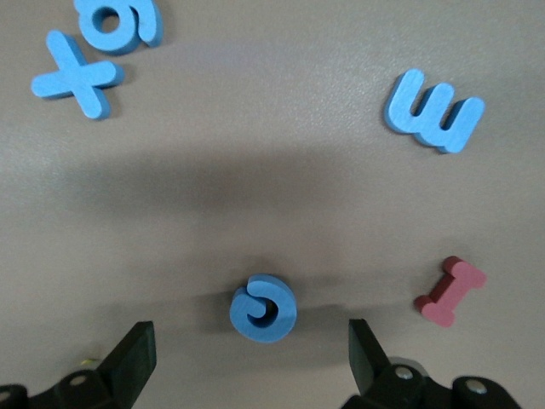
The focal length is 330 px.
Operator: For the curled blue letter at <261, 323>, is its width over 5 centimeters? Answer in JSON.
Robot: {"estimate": false}
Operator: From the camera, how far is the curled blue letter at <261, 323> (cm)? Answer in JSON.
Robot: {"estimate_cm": 16.4}
